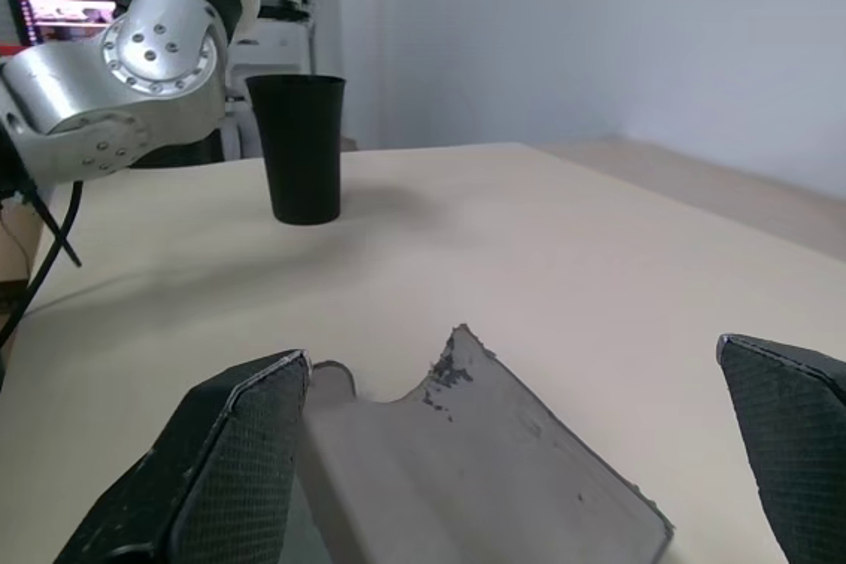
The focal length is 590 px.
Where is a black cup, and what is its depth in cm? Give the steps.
Pixel: (303, 194)
Opposite edges: (263, 149), (339, 149)
Size in pixels = 339 - 263 = 76 px
Actual size ~ 6.4 cm
Depth = focal length * actual size / size in pixels = 590 * 6.4 / 76 = 49.7 cm
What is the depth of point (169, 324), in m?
0.352
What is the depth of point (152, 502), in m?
0.059
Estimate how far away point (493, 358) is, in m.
0.267
